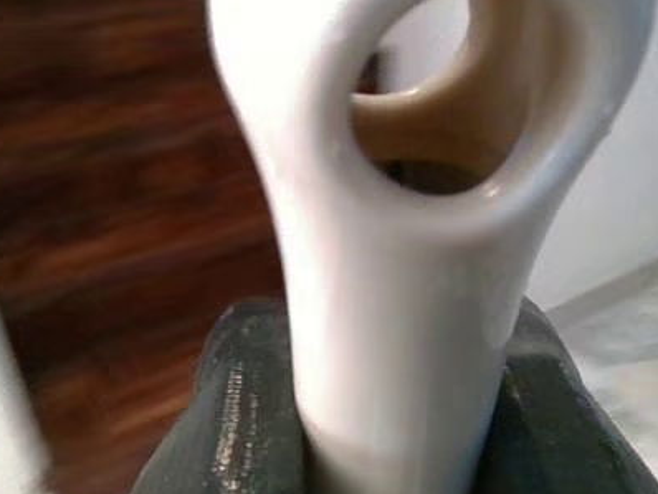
Operator: which is deeper pixel column 58, row 489 or pixel column 316, row 435
Robot: pixel column 58, row 489
Operator: Estimate the distance from the camera to pixel column 366, row 395. Report lengths in millimeters.
Robot: 60mm
Operator: need distance the broom handle @ column 419, row 304 to pixel column 366, row 395
Report lengths in millimeters.
Robot: 10mm
Operator: From where this photo was taken, how far away is the broom handle @ column 419, row 304, in millimeters?
Robot: 56mm
Operator: I'd like the distance from the camera to pixel column 417, row 99. Report lengths in millimeters.
Robot: 66mm
